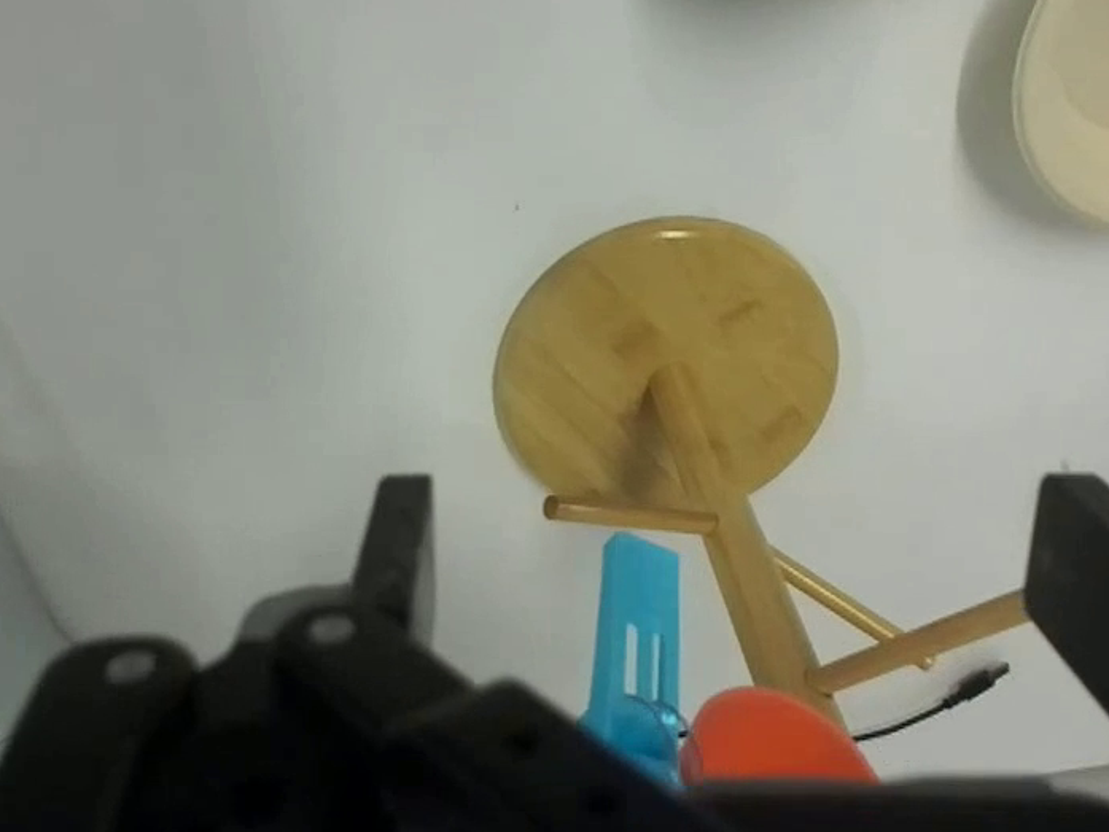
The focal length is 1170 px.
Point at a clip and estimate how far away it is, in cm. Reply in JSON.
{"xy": [637, 637], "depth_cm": 31.1}
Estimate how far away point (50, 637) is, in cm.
58.8
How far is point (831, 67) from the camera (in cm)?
50.4
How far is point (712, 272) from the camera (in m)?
0.54
